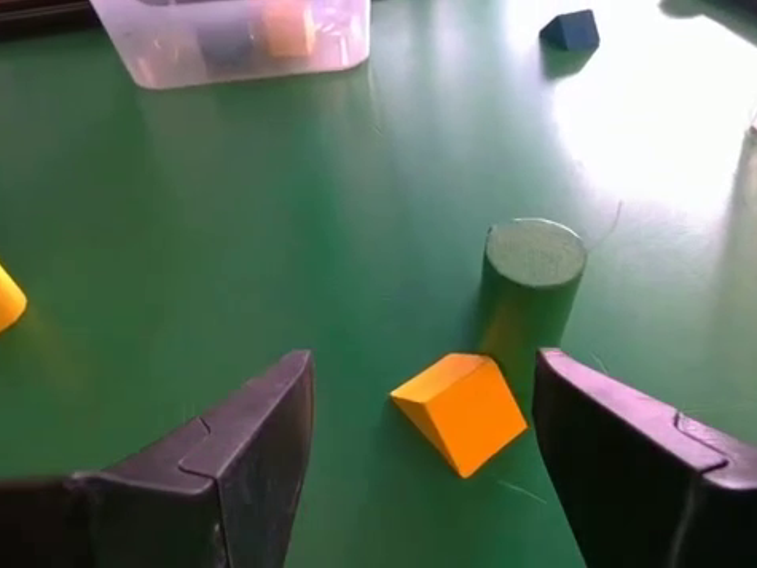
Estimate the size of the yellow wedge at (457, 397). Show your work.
True size ~ 3.7 cm
Edges: (430, 365), (500, 448)
Size in pixels = sqrt((500 - 430)**2 + (448 - 365)**2) = 109 px
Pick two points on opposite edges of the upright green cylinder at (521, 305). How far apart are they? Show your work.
True size ~ 2.7 cm
Edges: (480, 302), (570, 310)
Size in pixels = sqrt((570 - 480)**2 + (310 - 302)**2) = 90 px
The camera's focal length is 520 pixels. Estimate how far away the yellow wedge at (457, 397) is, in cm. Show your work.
Depth = focal length * true size / size in pixels = 520 * 3.7 / 109 = 17.7 cm
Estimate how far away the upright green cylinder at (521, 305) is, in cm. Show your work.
Depth = focal length * true size / size in pixels = 520 * 2.7 / 90 = 15.6 cm
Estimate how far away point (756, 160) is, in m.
0.28
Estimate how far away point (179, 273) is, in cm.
24.6
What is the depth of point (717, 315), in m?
0.21
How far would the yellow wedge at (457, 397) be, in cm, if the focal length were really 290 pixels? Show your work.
Depth = focal length * true size / size in pixels = 290 * 3.7 / 109 = 9.8 cm
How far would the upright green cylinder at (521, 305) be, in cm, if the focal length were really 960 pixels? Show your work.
Depth = focal length * true size / size in pixels = 960 * 2.7 / 90 = 28.8 cm
